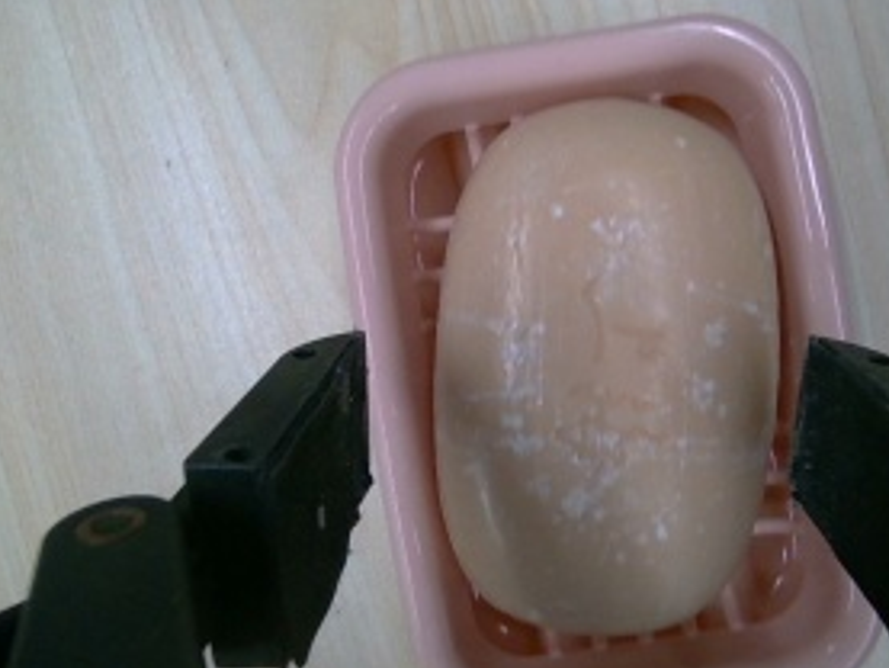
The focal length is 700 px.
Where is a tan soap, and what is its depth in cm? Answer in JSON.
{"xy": [604, 367], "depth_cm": 11.0}
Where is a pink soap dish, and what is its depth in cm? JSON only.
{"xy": [775, 640], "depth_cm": 12.7}
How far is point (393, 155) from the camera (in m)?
0.123
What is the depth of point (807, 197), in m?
0.120
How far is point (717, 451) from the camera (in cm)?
11.1
